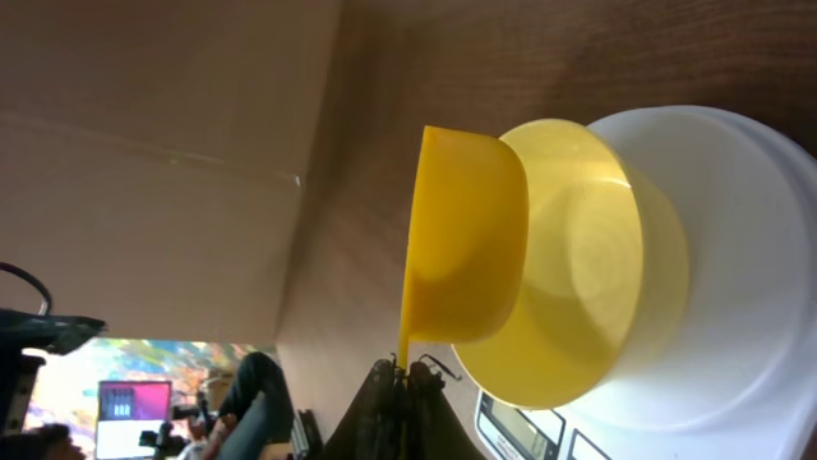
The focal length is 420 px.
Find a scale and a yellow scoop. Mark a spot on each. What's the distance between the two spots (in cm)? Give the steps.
Scale: at (719, 403), depth ~ 14.4 cm
Yellow scoop: at (469, 206), depth ~ 9.9 cm
Gap in the image plane ~ 11.6 cm
Depth gap = 14.4 - 9.9 = 4.5 cm
Straight-line distance = sqrt(gap in the image plane**2 + depth gap**2) = sqrt(11.6**2 + 4.5**2) = 12.4 cm
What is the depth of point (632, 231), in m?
0.173
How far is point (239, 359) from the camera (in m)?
2.496
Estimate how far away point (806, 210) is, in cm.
13.3
